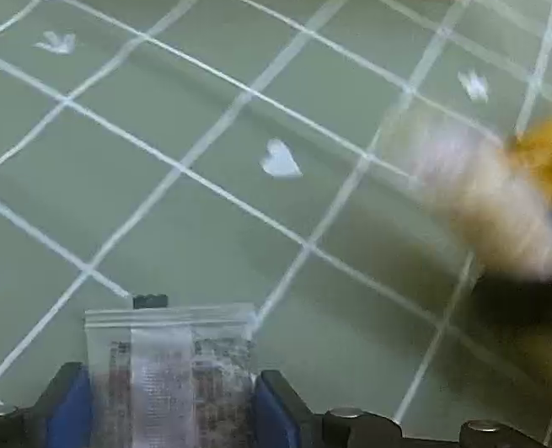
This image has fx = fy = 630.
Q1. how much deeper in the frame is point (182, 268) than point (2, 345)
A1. The range offset of point (182, 268) beyond point (2, 345) is 2.5 cm.

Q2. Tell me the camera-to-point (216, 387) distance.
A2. Point (216, 387) has a depth from the camera of 15.1 cm.

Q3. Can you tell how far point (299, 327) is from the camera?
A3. Point (299, 327) has a depth from the camera of 17.9 cm.

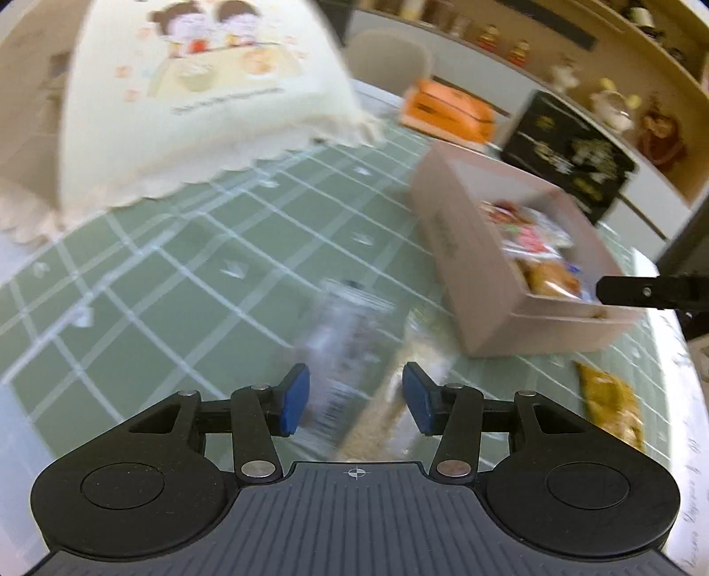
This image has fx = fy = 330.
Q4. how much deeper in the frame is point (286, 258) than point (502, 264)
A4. The range offset of point (286, 258) beyond point (502, 264) is 3.6 cm.

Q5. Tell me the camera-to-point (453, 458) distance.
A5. Point (453, 458) has a depth from the camera of 6.1 cm.

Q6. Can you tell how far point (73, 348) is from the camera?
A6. Point (73, 348) has a depth from the camera of 13.6 cm.

